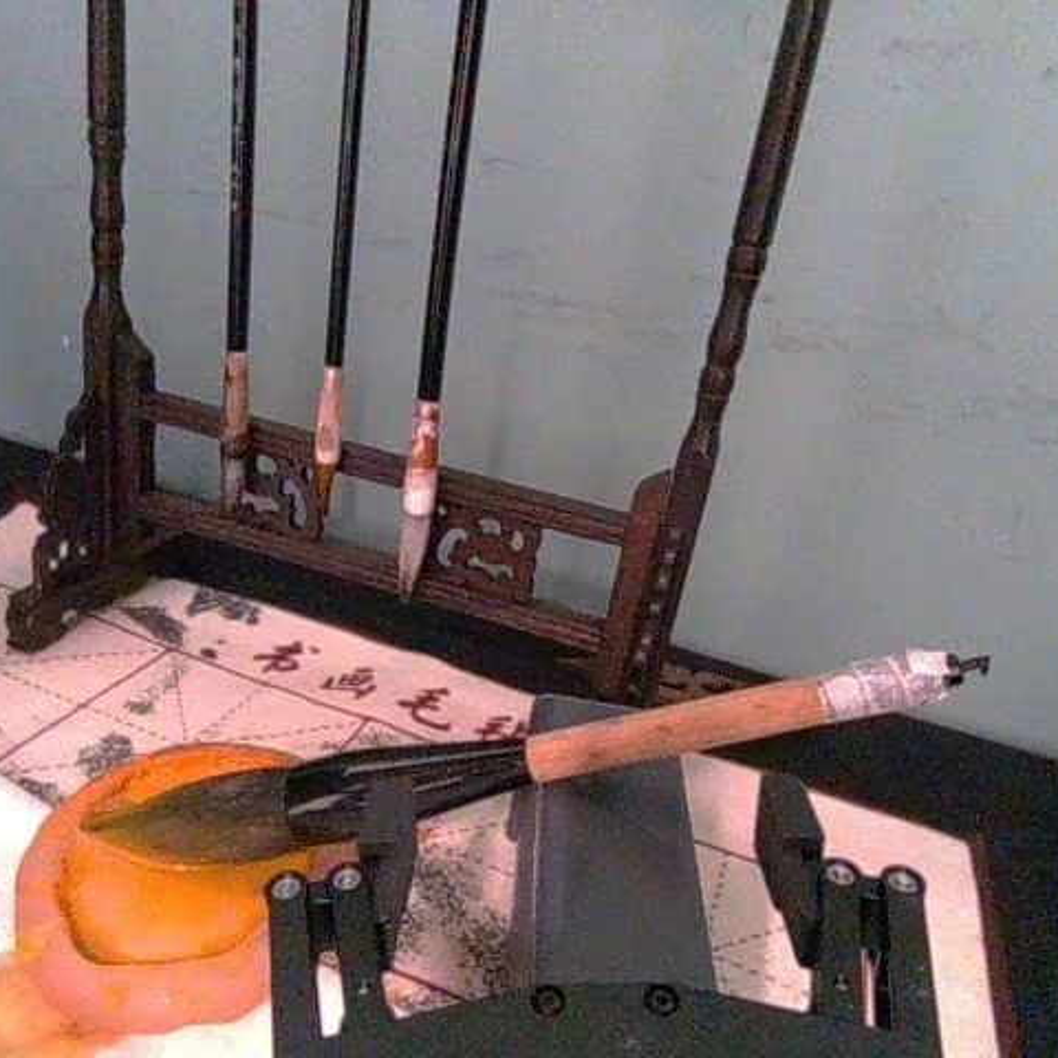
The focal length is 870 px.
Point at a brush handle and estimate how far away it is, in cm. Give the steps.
Location: (884, 684)
Edges: (527, 762), (958, 669)
Span in pixels = sqrt((958 - 527)^2 + (762 - 669)^2) = 441 px
Actual span: about 11.8 cm
Depth = focal length * actual span / span in pixels = 870 * 11.8 / 441 = 23.3 cm
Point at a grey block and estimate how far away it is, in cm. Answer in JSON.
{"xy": [609, 909], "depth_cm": 21.1}
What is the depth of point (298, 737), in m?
0.348
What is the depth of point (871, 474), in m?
0.408
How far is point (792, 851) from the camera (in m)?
0.146
